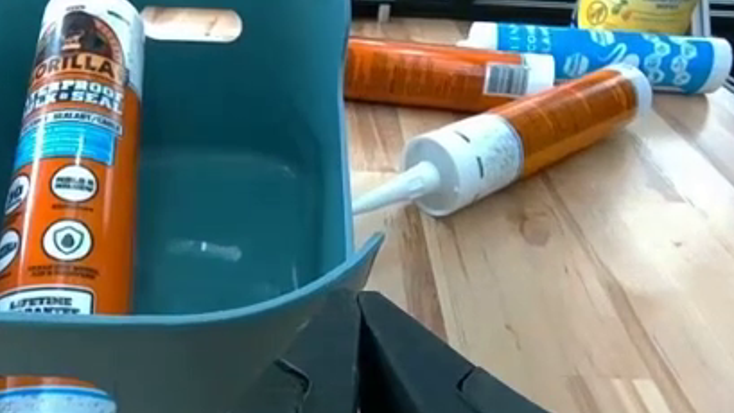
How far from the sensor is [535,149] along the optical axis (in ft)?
1.309

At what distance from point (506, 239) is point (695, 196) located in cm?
16.1

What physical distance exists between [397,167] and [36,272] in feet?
0.904

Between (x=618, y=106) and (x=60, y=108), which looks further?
(x=618, y=106)

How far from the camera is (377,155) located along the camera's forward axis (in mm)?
438

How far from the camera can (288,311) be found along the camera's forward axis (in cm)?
11.5

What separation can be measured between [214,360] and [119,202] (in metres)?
0.130

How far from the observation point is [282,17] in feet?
1.138

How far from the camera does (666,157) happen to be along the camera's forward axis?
473mm

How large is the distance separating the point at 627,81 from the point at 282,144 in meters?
0.269

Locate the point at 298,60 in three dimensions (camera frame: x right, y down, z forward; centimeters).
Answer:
(-4.3, -9.0, 35.7)

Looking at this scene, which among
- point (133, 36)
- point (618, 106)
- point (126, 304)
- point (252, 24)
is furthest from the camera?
point (618, 106)

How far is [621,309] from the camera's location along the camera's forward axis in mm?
319

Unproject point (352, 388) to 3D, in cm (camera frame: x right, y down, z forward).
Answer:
(-0.2, 2.1, 6.8)

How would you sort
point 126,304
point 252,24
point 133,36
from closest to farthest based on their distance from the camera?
1. point 126,304
2. point 133,36
3. point 252,24

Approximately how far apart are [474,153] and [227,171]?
0.535 ft

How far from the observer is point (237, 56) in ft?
1.188

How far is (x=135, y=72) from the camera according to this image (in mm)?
271

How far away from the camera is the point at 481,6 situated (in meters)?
0.730

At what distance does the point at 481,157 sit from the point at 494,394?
30.5 cm

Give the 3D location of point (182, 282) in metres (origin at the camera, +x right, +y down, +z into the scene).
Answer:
(-0.098, 0.040, 0.297)

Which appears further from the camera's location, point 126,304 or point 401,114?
point 401,114

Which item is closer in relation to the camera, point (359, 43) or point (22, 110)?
point (22, 110)
